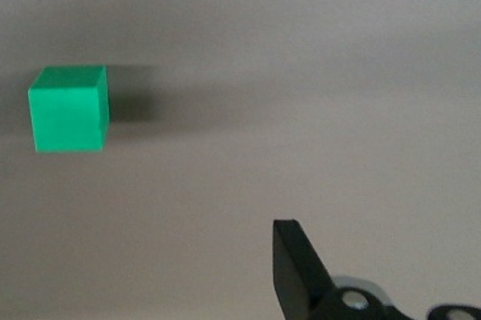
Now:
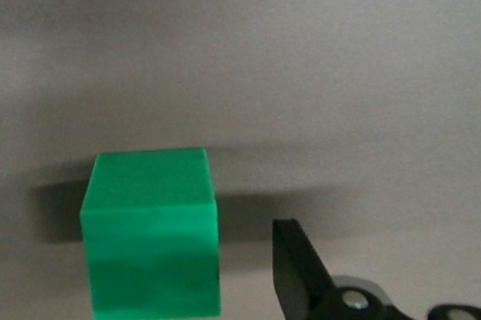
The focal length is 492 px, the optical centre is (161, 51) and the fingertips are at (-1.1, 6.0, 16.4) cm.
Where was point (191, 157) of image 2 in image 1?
[94, 69]
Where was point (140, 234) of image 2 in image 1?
[58, 102]
